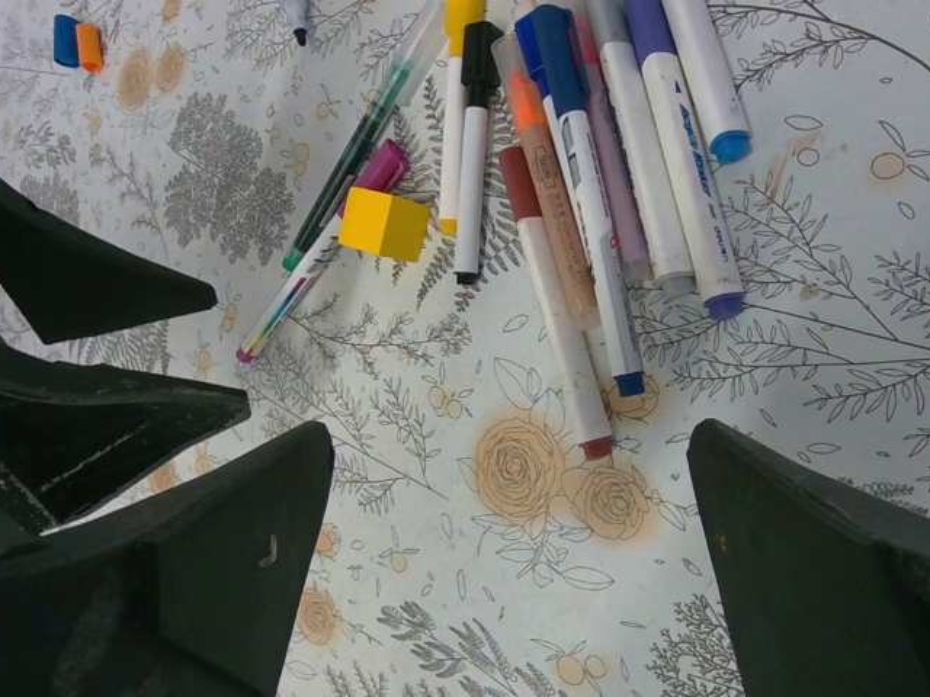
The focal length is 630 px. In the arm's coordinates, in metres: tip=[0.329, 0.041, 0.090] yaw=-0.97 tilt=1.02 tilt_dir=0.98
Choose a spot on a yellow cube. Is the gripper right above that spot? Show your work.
Yellow cube: pixel (382, 224)
Going straight down, the gripper lands at: (640, 414)
Error right in the image ≈ -0.099 m
Error up in the image ≈ 0.076 m
Image right, in the arm's axes = (cos(yaw), sin(yaw)) = (cos(-0.97), sin(-0.97)) = (0.565, -0.825)
Image up, in the arm's axes = (-sin(yaw), cos(yaw)) = (0.825, 0.565)
Move = error right · image right + error up · image up = -0.099 · (0.565, -0.825) + 0.076 · (0.825, 0.565) = (0.007, 0.125) m
Goal = tip + move = (0.329, 0.041) + (0.007, 0.125) = (0.336, 0.166) m
Length of the move = √(0.007² + 0.125²) = 0.125 m
Lined up (within 0.02 m)? 0.125 ≥ 0.02, so no
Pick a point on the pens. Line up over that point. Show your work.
Pens: pixel (590, 190)
Going straight down, the gripper lands at: (640, 414)
Error right in the image ≈ -0.009 m
Error up in the image ≈ 0.077 m
Image right, in the arm's axes = (cos(yaw), sin(yaw)) = (cos(-0.97), sin(-0.97)) = (0.565, -0.825)
Image up, in the arm's axes = (-sin(yaw), cos(yaw)) = (0.825, 0.565)
Move = error right · image right + error up · image up = -0.009 · (0.565, -0.825) + 0.077 · (0.825, 0.565) = (0.058, 0.051) m
Goal = tip + move = (0.329, 0.041) + (0.058, 0.051) = (0.387, 0.092) m
Length of the move = √(0.058² + 0.051²) = 0.077 m
Lined up before moving (within 0.02 m)? 0.077 ≥ 0.02, so no
